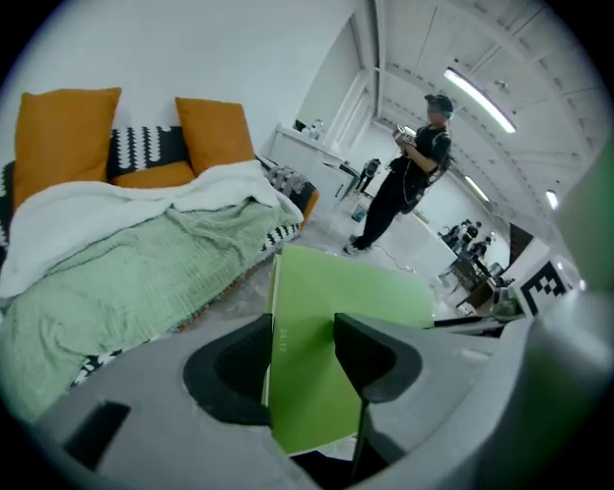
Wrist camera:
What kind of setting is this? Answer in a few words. A large indoor room with white walls
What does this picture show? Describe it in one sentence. A gripper holds a green, book-like object in a large room, with a bed or sofa covered in blankets and orange pillows on the left and a person in dark clothes standing in the background.
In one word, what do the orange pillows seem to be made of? Fabric
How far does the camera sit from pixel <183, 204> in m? About 0.43 metres
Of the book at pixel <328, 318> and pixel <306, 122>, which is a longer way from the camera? Pixel <306, 122>
